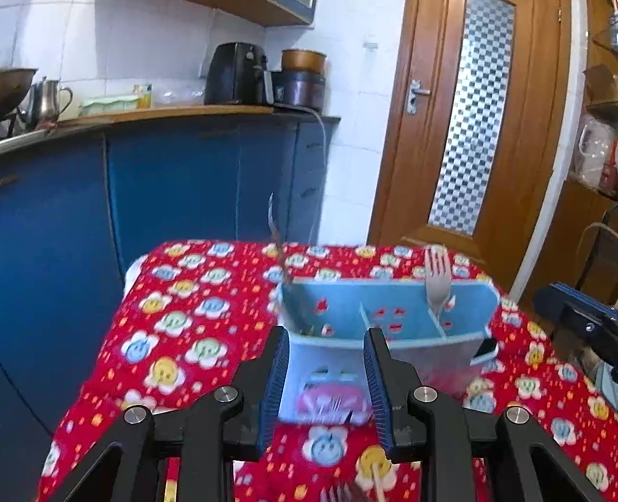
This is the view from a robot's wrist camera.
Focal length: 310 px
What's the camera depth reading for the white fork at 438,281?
240 mm.

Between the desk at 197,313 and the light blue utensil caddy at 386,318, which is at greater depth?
The desk.

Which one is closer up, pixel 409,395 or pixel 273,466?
Pixel 409,395.

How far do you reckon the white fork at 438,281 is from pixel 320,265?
252 mm.

